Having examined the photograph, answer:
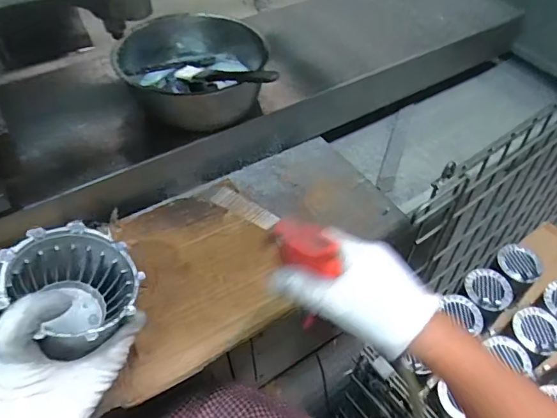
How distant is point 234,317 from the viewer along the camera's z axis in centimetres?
46.3

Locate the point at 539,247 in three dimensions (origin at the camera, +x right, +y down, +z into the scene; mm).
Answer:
(659, 96, 1072)

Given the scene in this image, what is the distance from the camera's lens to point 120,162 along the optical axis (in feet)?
1.814

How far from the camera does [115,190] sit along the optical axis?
1.875 feet

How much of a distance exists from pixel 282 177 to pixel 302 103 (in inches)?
4.73

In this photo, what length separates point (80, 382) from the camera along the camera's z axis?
0.344 m

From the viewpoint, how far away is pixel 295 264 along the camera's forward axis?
34.4 centimetres

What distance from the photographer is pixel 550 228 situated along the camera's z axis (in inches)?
39.57

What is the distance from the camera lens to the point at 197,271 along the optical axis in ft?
1.660

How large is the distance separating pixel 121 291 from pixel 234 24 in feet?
1.267

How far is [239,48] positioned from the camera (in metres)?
0.612

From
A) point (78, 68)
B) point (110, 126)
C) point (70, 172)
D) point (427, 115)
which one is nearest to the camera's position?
point (70, 172)

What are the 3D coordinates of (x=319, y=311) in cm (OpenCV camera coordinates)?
(3.2, 7.9, 34.2)

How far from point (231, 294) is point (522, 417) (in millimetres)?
290

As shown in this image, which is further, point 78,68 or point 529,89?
point 529,89

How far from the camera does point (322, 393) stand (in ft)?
3.784

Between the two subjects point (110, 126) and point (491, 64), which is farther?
point (491, 64)

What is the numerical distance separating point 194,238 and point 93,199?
0.137 meters

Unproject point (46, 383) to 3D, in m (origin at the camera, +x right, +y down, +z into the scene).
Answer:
(-0.162, 0.122, 0.326)

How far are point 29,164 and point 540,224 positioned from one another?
1.046 meters

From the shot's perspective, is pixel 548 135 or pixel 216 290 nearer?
pixel 216 290

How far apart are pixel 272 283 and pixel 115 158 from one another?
301 millimetres

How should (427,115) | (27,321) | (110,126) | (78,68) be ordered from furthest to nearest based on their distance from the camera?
(427,115) > (78,68) > (110,126) > (27,321)
